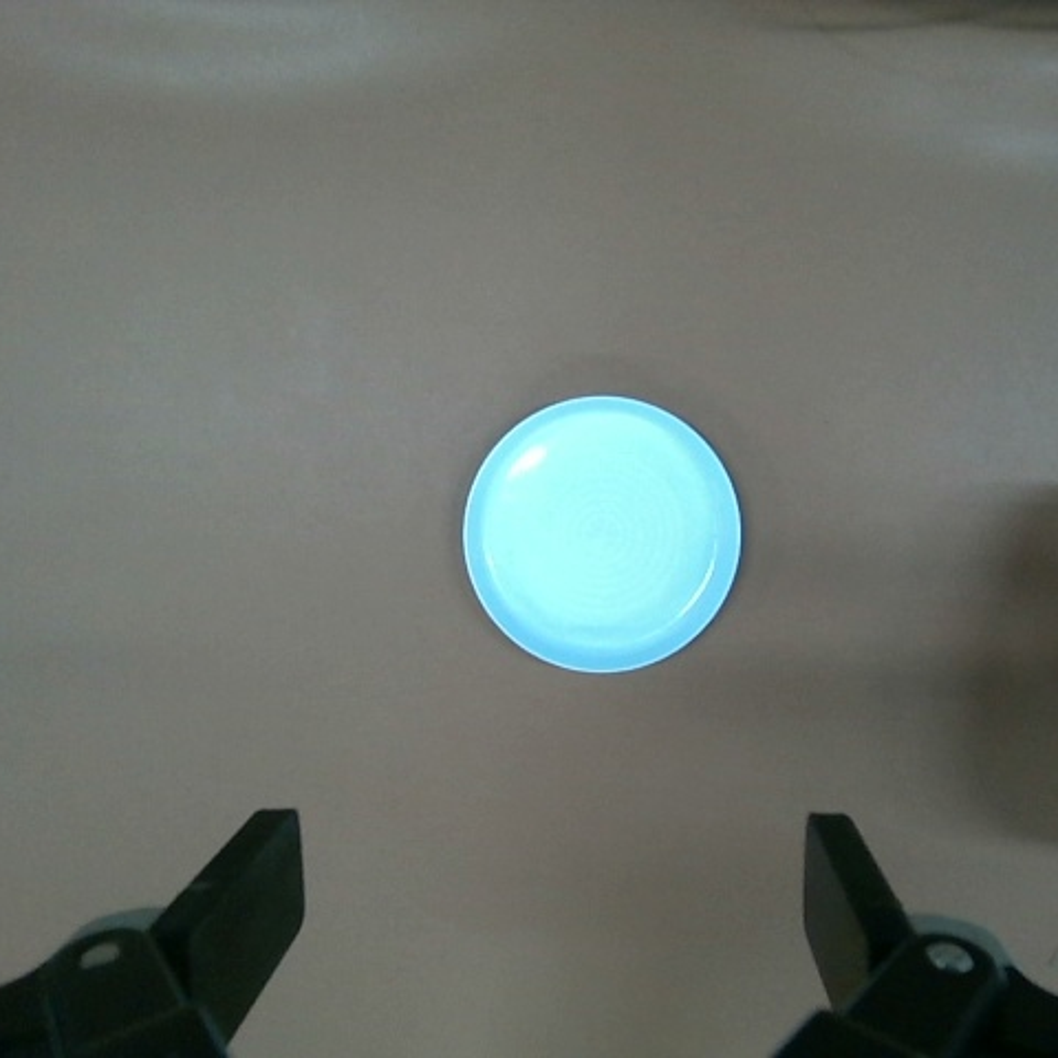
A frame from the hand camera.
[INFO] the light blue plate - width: 18.5 cm
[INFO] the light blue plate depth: 58.6 cm
